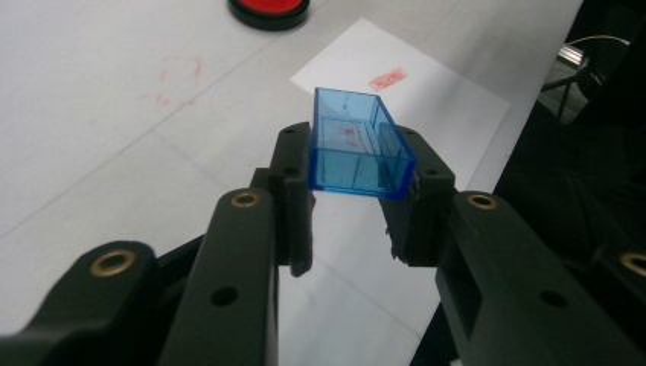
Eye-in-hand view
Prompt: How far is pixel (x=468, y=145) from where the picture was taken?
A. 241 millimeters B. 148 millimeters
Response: A

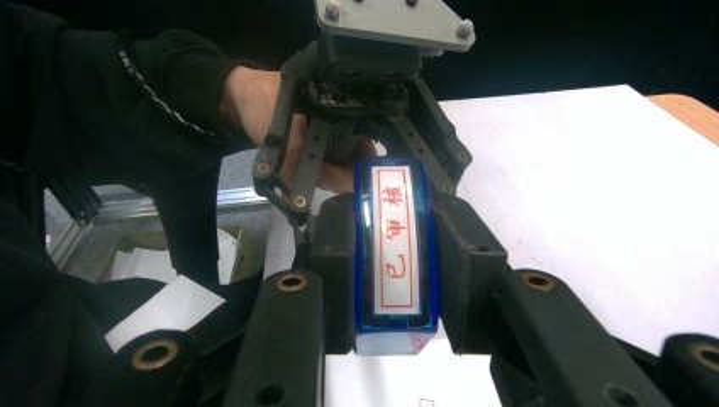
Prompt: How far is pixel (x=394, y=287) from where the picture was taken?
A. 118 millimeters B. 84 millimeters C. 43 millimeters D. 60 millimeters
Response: B

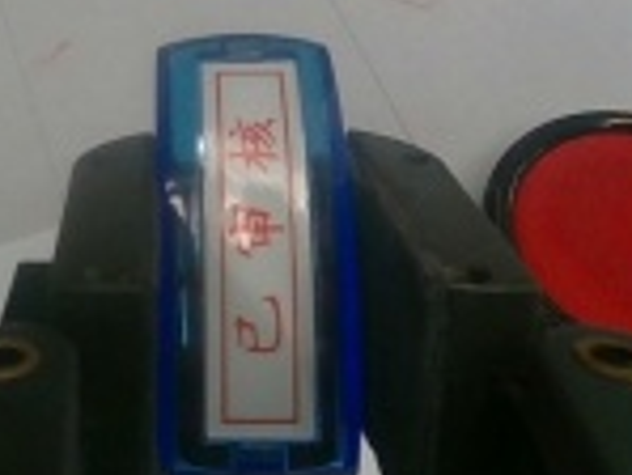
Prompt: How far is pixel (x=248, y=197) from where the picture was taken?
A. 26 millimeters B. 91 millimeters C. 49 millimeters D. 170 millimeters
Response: B

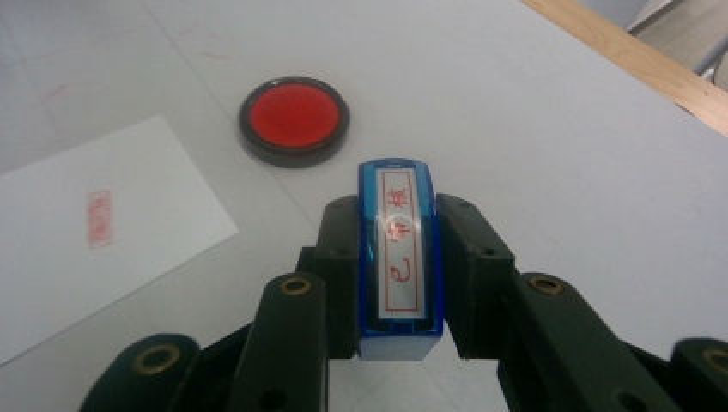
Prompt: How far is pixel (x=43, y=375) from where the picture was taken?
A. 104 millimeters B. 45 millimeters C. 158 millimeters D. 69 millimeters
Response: C

